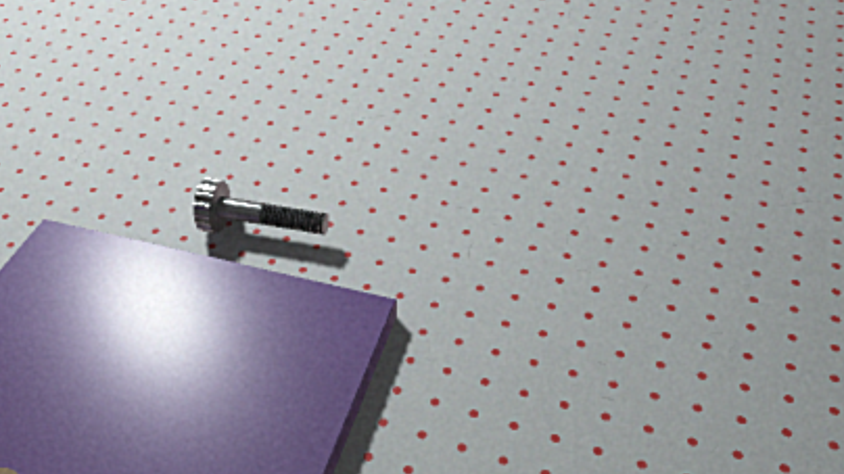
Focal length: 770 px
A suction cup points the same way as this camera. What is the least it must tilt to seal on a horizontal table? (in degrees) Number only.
45
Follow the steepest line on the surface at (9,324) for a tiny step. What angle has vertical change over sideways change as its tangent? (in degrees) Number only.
0
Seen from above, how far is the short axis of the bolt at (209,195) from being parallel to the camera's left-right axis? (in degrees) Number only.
78
